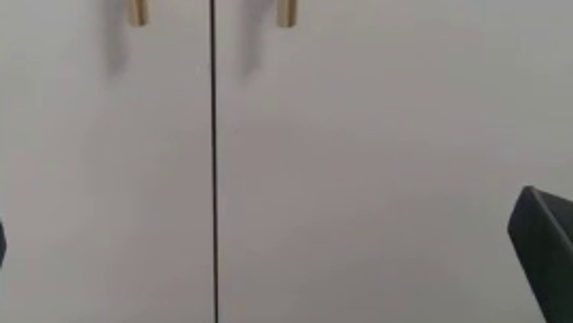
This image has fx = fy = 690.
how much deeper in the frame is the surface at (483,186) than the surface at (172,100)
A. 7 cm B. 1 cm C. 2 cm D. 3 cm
A
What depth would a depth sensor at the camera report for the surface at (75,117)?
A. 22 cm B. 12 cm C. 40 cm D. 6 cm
C
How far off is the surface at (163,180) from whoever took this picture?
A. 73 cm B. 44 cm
B
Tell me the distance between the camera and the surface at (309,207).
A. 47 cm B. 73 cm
A
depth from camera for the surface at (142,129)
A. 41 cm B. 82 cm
A
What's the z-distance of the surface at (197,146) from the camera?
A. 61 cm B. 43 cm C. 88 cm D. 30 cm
B
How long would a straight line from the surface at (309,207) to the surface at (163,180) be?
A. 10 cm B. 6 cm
A
